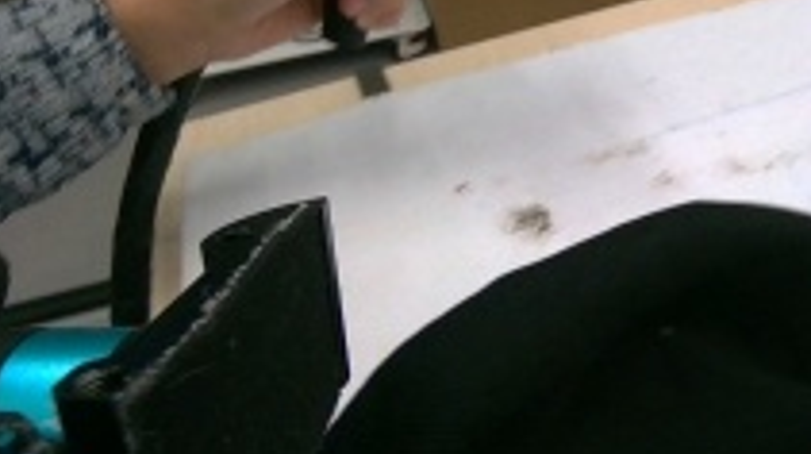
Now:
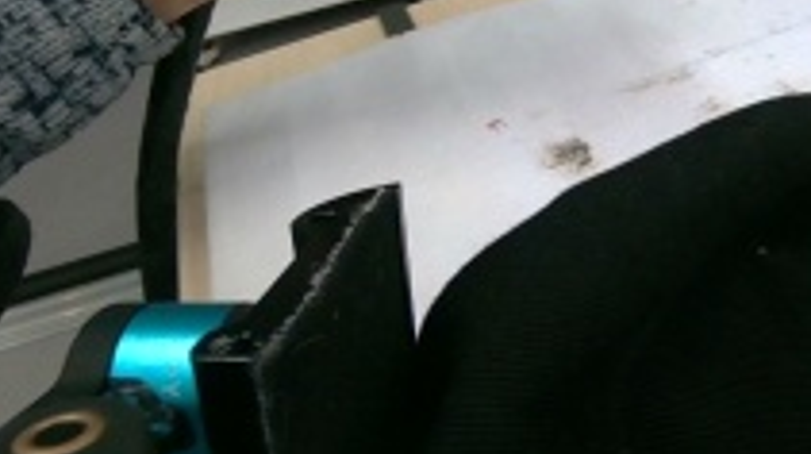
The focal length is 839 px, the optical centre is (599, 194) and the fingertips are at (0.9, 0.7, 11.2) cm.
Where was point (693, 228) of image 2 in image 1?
[606, 312]
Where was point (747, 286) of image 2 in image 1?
[655, 361]
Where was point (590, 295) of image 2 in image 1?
[518, 364]
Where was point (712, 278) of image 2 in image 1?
[621, 353]
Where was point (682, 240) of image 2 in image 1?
[596, 321]
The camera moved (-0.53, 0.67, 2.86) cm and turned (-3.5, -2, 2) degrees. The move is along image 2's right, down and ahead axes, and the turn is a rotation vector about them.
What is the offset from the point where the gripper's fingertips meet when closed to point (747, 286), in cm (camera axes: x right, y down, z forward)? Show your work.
Match in image 1: (655, 361)
Lens distortion: small
With the camera's turn undone = (655, 361) rotated by (3.5, 2, -2) degrees = (689, 306)
Parallax in x = 689 − 747 = -58 px
Pixels from centre = 689 − 599 = 90 px
Depth = (focal length × move right − pixels from centre × move ahead) / parallax = (839 × (-0.53) − 90 × 2.86) / (-58) = (-444.67 − 257.4) / (-58) = -702.07 / (-58) = 12.1 cm
Right of the camera = (x − centre x) × depth / focal length = (747 − 599) × 12.1 / 839 = 2.1 cm
Down from the camera = (y − centre y) × depth / focal length = (286 − 194) × 12.1 / 839 = 1.3 cm
Offset = (right, down, depth) − fingertips = (2.1, 1.3, 12.1) − (0.9, 0.7, 11.2) = (1.2, 0.6, 0.9) cm
Would the fingertips close on that exact spot? maybe
